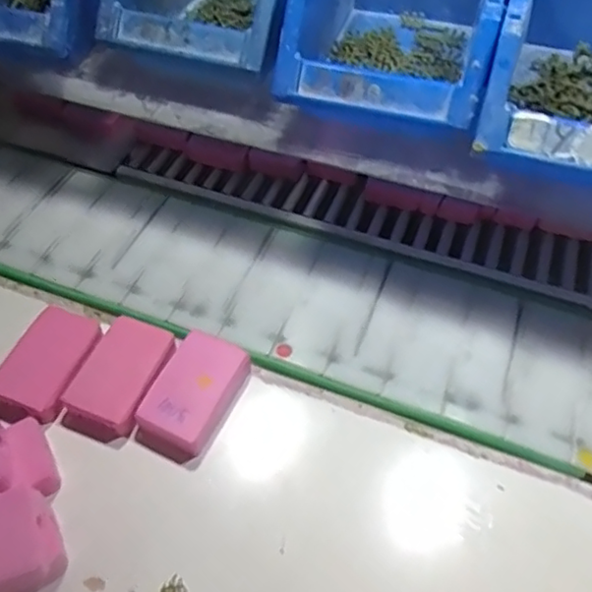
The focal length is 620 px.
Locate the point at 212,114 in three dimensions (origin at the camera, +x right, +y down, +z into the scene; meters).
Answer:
(-0.056, -0.123, 0.414)

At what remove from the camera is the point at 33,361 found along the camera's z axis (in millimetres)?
402

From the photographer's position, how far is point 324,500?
30.87 inches

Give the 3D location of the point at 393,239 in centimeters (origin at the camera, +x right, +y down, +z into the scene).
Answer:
(7.7, -4.5, 49.1)

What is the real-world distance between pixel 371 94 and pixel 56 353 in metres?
0.256

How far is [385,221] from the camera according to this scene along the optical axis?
0.502 meters

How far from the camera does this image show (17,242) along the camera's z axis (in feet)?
1.588

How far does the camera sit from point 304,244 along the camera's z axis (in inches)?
18.98

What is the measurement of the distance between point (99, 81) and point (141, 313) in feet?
0.547

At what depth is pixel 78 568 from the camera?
0.343m

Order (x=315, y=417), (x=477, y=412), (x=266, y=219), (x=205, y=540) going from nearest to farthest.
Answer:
(x=205, y=540) < (x=477, y=412) < (x=266, y=219) < (x=315, y=417)

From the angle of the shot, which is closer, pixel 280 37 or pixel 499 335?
pixel 280 37

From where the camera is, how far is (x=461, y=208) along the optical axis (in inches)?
19.58

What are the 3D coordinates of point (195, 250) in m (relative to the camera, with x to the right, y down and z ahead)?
(-0.077, -0.035, 0.473)

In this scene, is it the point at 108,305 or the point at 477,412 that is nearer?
the point at 477,412

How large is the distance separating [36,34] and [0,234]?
16.0 cm

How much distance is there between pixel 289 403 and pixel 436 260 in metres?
0.341

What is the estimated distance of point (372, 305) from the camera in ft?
1.453

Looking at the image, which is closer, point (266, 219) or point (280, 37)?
point (280, 37)

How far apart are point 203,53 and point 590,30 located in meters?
0.271

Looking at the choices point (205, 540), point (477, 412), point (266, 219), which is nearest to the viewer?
point (205, 540)

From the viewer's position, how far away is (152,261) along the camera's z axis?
46.6 centimetres

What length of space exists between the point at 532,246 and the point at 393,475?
1.284 feet
